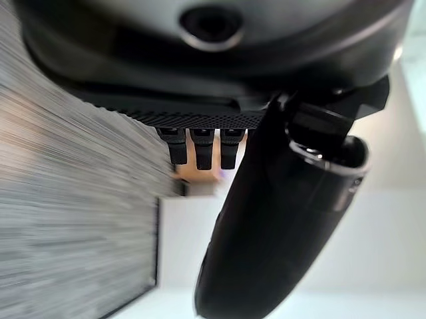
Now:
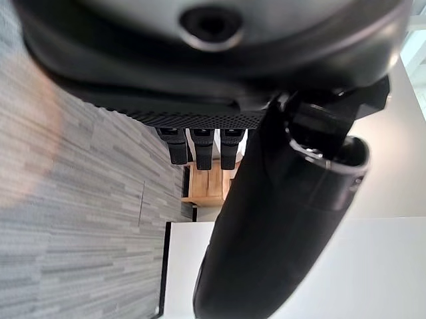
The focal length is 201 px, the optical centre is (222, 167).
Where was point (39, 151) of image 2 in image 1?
[18, 121]
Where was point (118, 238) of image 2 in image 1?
[108, 213]
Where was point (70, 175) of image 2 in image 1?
[53, 148]
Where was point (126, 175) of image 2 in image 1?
[114, 149]
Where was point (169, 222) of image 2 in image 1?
[159, 198]
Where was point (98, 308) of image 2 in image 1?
[92, 279]
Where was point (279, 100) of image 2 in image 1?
on the gripper
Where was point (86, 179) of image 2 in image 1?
[71, 152]
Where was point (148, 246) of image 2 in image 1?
[139, 222]
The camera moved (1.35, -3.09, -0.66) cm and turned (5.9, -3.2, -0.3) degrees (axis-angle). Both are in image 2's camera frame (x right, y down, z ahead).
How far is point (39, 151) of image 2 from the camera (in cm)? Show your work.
Same point in image 1: (18, 121)
Lens distortion: small
Without the rotation = (18, 121) rotated by (-5.9, 3.2, 0.3) degrees = (43, 143)
Parallax in y = 143 - 151 = -8 px, too small to triangulate
Estimated depth ~ 81.7 cm
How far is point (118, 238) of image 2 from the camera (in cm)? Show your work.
Same point in image 1: (108, 213)
Lens distortion: small
Without the rotation = (108, 213) rotated by (-5.9, 3.2, 0.3) degrees = (119, 233)
Parallax in y = 233 - 238 = -5 px, too small to triangulate
Estimated depth ~ 116.9 cm
